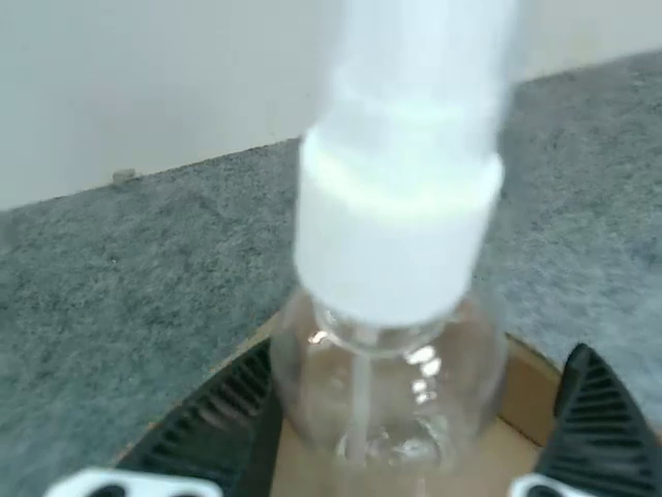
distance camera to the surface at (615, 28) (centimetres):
24.3
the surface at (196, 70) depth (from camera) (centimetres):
21.3
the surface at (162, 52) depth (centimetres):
20.4
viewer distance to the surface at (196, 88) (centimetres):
21.9
